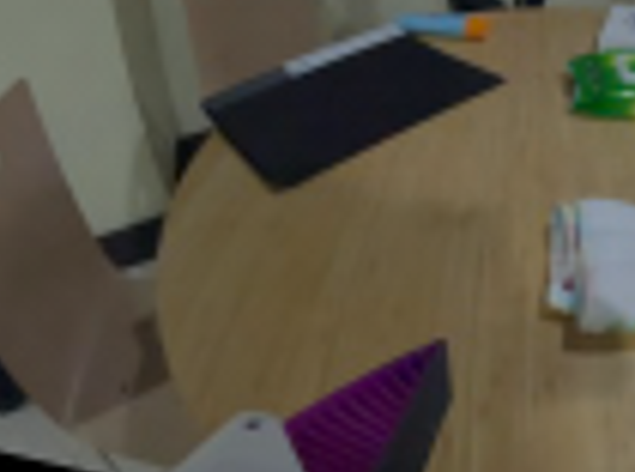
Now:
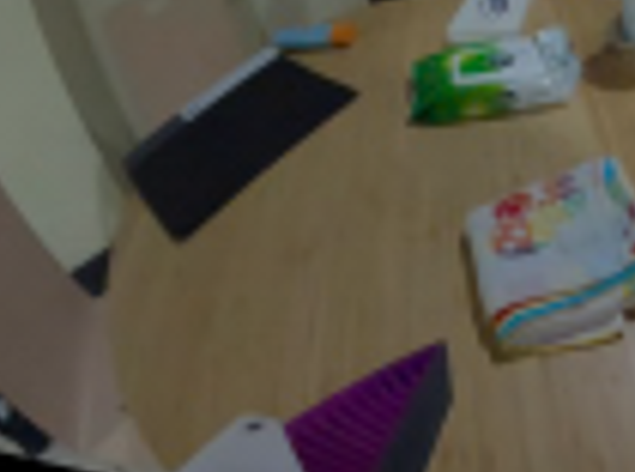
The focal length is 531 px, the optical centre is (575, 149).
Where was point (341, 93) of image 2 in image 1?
[484, 78]
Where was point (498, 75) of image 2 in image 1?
out of view
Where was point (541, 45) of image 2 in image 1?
out of view
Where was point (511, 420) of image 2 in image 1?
out of view
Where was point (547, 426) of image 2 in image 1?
out of view
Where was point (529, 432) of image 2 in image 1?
out of view
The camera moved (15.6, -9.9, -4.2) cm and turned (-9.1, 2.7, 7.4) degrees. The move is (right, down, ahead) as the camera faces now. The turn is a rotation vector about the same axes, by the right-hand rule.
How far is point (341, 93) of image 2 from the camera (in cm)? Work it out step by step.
In image 1: (484, 78)
Lens distortion: too large to triangulate
Estimated depth ≈ 67.0 cm
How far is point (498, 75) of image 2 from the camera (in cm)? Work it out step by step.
In image 1: out of view, so can't triangulate
Estimated depth ≈ 62.6 cm
